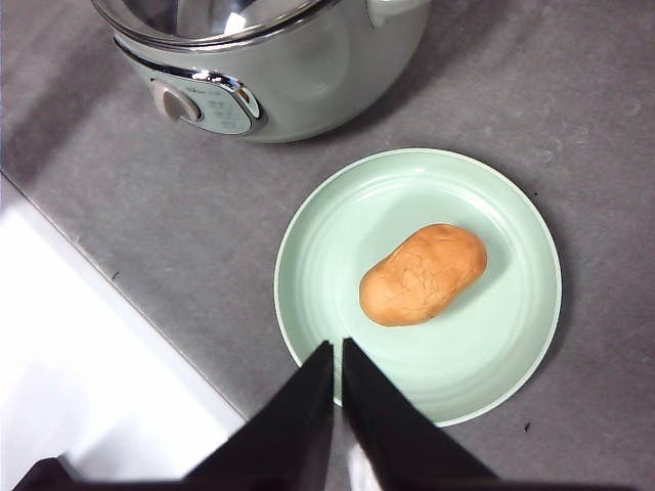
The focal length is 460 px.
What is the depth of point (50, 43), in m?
0.51
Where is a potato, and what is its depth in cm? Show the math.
Position in the image: (410, 286)
Opposite edges: (371, 319), (473, 233)
Size in the image = sqrt((473 - 371)**2 + (319 - 233)**2) = 133 px
True size ~ 8.9 cm
Depth = focal length * true size / size in the image = 460 * 8.9 / 133 = 30.8 cm
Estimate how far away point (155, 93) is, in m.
0.33
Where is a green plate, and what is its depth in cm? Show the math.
Position in the image: (457, 363)
Opposite edges: (292, 220), (552, 334)
Size in the image = sqrt((552 - 292)**2 + (334 - 220)**2) = 284 px
True size ~ 19.8 cm
Depth = focal length * true size / size in the image = 460 * 19.8 / 284 = 32.1 cm
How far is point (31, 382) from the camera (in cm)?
39.8
